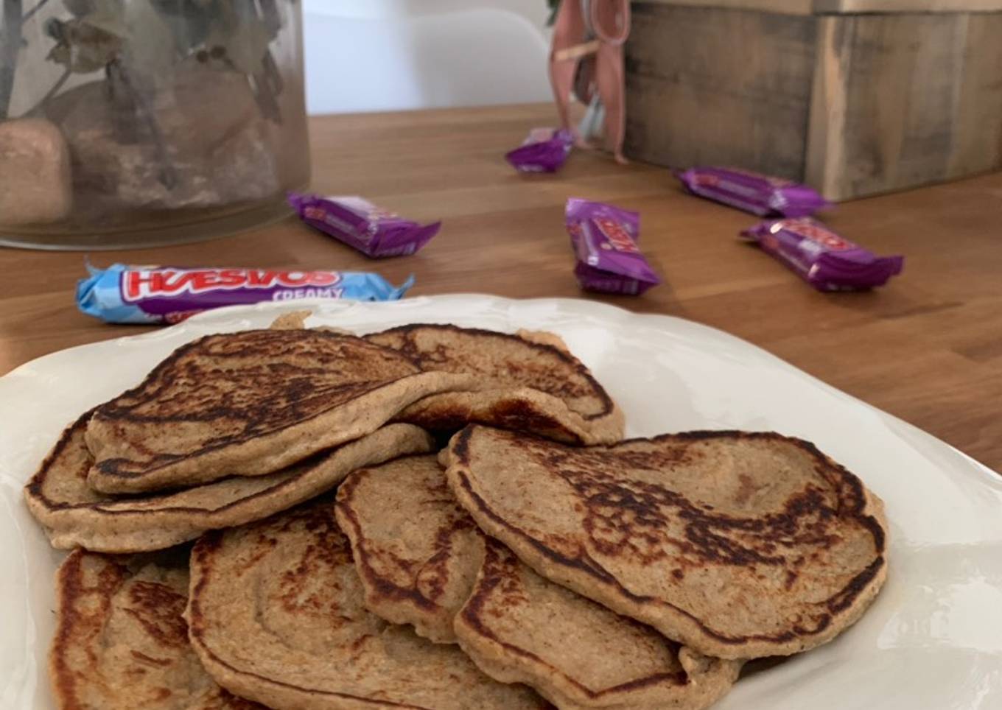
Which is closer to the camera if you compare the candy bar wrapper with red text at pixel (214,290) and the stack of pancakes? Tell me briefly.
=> Should be the stack of pancakes.
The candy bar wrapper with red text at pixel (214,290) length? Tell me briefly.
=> I'd put the candy bar wrapper with red text at pixel (214,290) at 11.5 centimetres.
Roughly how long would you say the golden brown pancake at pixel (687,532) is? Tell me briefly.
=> Estimated 11.1 centimetres.
